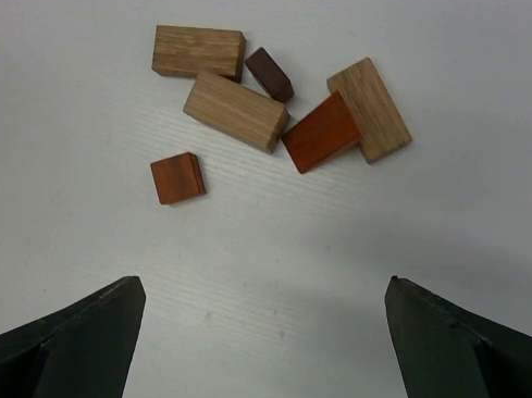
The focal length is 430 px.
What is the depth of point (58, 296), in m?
0.32
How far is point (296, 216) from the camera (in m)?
0.29
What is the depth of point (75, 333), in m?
0.10
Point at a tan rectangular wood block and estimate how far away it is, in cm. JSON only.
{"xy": [220, 103], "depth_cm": 26.4}
